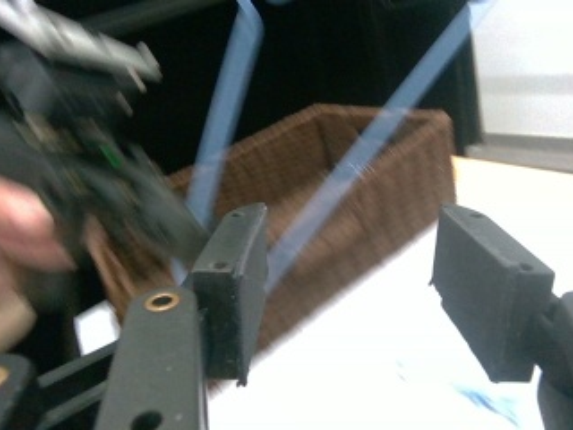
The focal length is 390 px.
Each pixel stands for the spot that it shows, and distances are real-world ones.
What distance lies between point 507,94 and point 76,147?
1.875 m

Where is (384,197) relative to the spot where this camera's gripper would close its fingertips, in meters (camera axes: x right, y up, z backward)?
(0.085, 0.024, -0.288)

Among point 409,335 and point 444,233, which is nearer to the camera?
point 444,233

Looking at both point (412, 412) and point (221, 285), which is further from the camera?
point (412, 412)

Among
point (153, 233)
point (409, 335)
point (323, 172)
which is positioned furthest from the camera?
point (323, 172)

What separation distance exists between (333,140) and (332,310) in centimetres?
30.8

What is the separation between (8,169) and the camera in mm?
188

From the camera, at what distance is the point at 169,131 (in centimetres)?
123.0

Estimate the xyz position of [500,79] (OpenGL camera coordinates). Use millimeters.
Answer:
(944, 597, -1640)

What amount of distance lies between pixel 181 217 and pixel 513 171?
1.626 feet

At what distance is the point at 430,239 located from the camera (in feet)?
1.440

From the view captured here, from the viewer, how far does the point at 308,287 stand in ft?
1.266

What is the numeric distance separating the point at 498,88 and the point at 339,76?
76.6cm

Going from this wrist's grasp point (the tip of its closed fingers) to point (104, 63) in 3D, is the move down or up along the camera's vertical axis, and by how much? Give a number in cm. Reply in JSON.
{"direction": "up", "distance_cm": 8.8}

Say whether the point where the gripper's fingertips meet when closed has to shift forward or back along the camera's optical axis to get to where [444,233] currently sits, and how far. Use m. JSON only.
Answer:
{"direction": "back", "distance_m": 0.018}

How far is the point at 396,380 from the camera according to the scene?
307 mm

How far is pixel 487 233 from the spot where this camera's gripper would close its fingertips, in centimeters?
4.0

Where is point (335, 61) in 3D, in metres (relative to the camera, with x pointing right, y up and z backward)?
(0.190, 0.584, -1.471)

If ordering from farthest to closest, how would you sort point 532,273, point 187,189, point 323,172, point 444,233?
point 323,172, point 187,189, point 444,233, point 532,273

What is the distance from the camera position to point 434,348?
1.048 feet

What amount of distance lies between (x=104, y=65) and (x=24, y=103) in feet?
0.143

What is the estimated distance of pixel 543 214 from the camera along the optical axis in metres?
0.407

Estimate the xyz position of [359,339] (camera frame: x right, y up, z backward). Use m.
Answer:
(0.067, -0.115, -0.355)

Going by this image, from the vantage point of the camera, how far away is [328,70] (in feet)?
4.834

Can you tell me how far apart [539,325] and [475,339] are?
1.6cm

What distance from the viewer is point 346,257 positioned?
400 millimetres

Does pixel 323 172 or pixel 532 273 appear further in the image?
pixel 323 172
